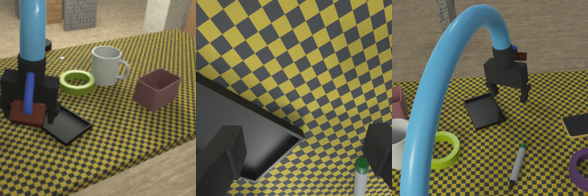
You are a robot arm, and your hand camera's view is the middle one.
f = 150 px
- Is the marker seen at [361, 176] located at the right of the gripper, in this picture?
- Yes.
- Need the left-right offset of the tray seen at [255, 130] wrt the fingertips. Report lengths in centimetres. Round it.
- 4 centimeters to the left.
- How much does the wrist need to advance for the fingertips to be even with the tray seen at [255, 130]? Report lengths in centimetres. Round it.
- Roughly 4 centimeters.
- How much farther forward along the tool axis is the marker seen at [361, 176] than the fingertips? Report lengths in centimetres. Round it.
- Roughly 5 centimeters.
